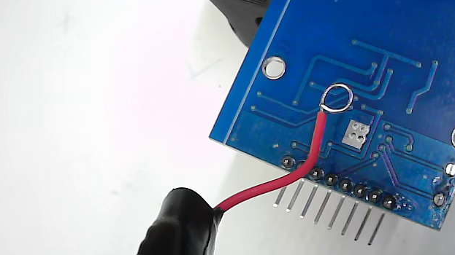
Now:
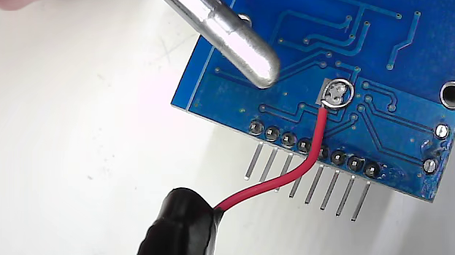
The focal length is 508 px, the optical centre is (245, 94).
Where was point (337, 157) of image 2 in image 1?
[360, 190]
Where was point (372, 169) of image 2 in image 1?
[390, 202]
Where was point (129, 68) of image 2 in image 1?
[155, 91]
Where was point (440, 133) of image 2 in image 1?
[450, 171]
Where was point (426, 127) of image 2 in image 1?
[437, 165]
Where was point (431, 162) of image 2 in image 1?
[440, 196]
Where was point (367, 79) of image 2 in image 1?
[388, 122]
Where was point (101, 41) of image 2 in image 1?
[127, 63]
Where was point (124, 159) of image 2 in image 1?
[149, 178]
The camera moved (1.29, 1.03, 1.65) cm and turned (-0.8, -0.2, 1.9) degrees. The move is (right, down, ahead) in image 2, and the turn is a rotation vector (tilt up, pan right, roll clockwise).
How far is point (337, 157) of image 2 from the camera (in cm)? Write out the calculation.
In image 1: (360, 190)
Lens distortion: too large to triangulate
Depth ≈ 14.9 cm
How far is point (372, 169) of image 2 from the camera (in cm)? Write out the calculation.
In image 1: (390, 202)
Lens distortion: too large to triangulate
Depth ≈ 14.5 cm
